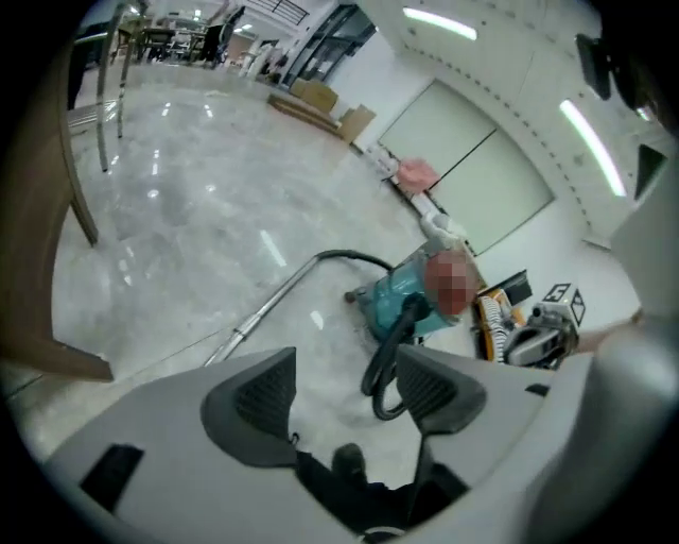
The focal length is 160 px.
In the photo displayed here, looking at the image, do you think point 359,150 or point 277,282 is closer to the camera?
point 277,282

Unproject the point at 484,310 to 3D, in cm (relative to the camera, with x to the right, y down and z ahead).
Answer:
(194.3, 54.0, 173.9)

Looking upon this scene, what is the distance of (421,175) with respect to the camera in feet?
8.436

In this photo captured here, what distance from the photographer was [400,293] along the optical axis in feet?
1.790

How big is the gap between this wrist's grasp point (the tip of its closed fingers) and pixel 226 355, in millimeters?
398

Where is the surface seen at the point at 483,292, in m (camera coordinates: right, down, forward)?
(2.291, 0.347, 2.103)

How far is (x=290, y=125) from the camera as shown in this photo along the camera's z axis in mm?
1672

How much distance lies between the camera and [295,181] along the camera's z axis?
37.74 inches

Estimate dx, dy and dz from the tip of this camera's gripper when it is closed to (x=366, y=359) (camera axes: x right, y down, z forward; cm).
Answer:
(8.7, 29.5, 47.1)

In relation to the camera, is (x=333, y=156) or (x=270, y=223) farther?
(x=333, y=156)

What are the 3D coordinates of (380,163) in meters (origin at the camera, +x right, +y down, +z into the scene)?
(0.808, -2.319, 2.997)

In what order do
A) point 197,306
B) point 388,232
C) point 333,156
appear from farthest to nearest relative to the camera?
point 333,156 > point 388,232 > point 197,306

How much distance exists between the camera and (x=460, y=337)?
4.292 ft

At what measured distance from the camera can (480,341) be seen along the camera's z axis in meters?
1.643

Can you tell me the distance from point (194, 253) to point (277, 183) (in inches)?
25.21

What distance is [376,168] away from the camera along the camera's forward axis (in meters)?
3.069

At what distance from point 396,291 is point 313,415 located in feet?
1.593

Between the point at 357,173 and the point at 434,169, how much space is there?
2.017 metres

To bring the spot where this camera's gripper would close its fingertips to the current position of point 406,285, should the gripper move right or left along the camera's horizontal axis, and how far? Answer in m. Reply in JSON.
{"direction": "right", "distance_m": 0.216}

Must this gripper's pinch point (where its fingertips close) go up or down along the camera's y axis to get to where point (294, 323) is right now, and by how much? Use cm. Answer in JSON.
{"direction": "down", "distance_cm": 11.7}

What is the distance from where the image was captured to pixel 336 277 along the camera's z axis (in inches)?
28.52

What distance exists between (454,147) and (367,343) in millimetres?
3914

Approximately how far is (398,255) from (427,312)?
882 millimetres

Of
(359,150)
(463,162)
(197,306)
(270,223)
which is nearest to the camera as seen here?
(197,306)

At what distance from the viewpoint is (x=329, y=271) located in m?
0.717

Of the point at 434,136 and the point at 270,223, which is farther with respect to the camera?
the point at 434,136

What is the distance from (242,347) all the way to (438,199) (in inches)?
150.44
